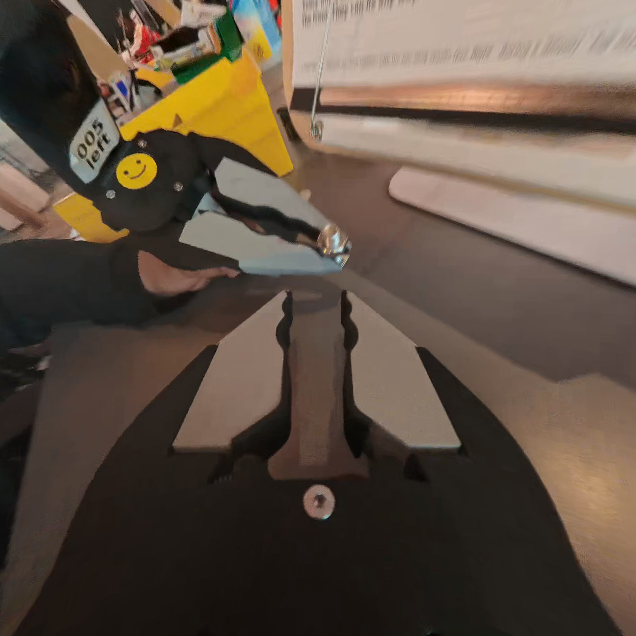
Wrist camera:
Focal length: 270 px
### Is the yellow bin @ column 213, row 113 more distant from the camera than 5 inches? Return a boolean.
true

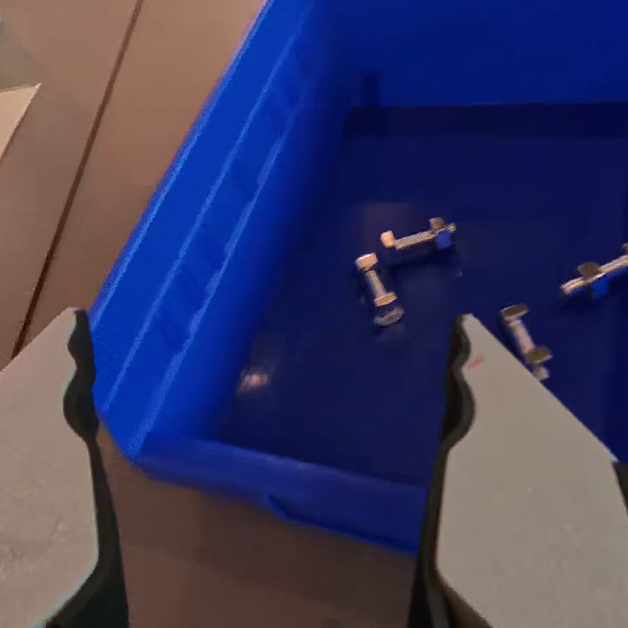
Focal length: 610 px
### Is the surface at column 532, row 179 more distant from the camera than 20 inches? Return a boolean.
false

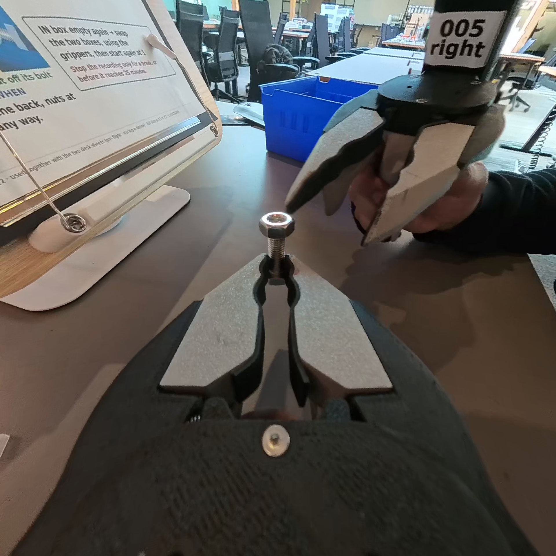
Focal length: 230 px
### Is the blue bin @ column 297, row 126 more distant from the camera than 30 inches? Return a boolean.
false

